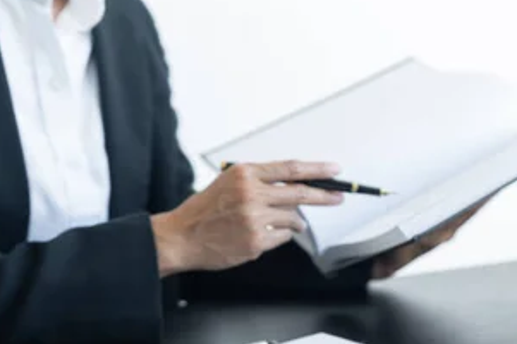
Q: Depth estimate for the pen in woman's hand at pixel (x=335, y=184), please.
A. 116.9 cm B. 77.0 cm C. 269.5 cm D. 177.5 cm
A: A
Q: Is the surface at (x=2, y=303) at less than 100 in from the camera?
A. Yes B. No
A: A
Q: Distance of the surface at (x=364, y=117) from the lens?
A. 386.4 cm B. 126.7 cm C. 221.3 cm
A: B
